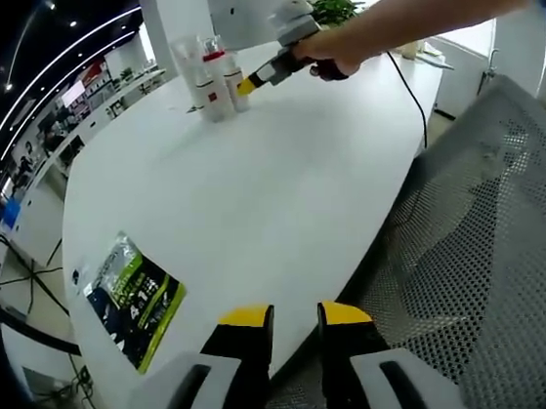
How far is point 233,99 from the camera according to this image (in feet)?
1.159

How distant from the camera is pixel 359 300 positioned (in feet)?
0.490

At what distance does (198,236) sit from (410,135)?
32.3cm

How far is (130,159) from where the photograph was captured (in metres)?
0.361

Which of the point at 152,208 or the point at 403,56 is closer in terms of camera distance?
the point at 152,208

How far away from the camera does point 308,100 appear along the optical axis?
1.174ft

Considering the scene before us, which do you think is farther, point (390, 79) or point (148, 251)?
point (390, 79)

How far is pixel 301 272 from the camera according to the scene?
6.41 inches

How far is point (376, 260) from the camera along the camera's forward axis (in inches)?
6.56

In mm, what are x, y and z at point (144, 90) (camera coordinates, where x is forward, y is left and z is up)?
(3546, 3057, 2630)

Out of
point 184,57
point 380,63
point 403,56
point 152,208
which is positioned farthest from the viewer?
point 403,56

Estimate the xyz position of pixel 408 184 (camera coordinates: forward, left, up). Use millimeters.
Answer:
(210, -163, 26)

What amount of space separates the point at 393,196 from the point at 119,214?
14.69 inches

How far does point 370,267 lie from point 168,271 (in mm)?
196

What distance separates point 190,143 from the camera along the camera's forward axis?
32.9 cm

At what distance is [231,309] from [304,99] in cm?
37.4

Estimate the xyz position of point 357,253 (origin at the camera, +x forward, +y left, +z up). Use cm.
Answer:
(16.3, -7.3, -4.2)

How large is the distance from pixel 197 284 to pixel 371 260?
0.161 metres

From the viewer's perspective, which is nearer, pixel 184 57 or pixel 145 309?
pixel 145 309

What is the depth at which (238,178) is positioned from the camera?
24.8 centimetres

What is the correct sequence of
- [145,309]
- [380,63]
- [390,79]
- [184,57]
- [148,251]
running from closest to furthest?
[145,309], [148,251], [184,57], [390,79], [380,63]

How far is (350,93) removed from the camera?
363mm

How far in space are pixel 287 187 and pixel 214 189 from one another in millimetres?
89
